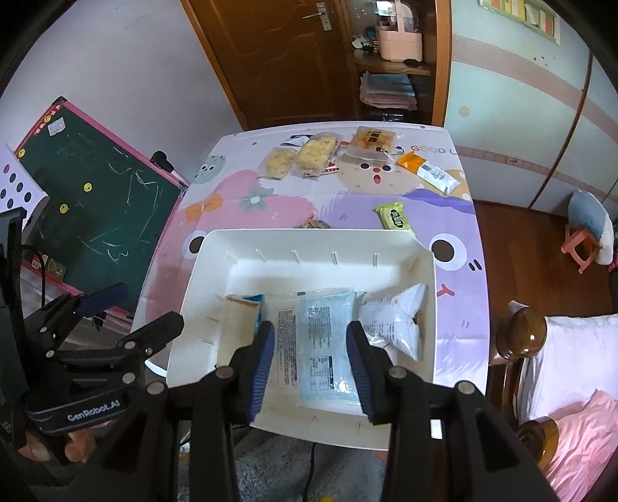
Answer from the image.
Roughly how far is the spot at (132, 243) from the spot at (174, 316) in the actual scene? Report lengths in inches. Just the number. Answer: 25.9
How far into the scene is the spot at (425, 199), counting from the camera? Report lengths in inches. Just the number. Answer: 14.8
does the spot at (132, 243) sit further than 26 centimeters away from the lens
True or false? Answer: True.
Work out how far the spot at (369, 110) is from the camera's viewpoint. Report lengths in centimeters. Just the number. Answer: 97.9
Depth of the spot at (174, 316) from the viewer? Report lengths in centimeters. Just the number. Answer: 13.5
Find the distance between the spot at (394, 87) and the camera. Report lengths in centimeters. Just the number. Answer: 90.5
